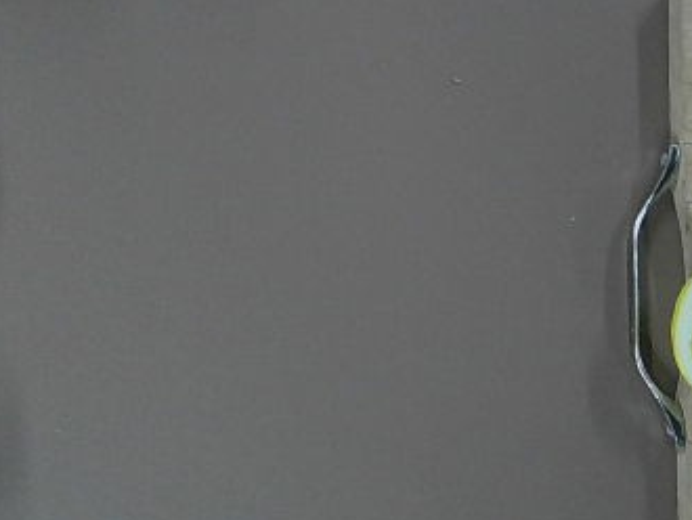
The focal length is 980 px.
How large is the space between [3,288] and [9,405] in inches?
1.70

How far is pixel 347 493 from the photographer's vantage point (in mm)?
375

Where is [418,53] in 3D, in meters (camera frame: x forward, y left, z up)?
(0.367, -0.027, 0.079)

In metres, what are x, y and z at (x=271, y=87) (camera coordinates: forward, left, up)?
(0.367, 0.028, 0.065)

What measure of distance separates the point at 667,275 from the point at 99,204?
0.217m

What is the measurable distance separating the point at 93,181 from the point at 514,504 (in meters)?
0.200

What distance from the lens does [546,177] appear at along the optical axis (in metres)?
0.369

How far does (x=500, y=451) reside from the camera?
375mm

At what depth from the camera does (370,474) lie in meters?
0.375

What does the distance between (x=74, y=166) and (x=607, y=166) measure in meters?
0.201

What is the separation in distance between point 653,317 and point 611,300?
0.058ft

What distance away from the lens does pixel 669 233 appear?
1.214 ft

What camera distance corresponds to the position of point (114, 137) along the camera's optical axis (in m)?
0.368

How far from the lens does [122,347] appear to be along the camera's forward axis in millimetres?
372

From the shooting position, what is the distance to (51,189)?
0.369 meters

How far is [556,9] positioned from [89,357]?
0.220 meters

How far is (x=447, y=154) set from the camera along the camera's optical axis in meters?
0.369

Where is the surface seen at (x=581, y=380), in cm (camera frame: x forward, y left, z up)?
(37.3, -9.1, -4.6)
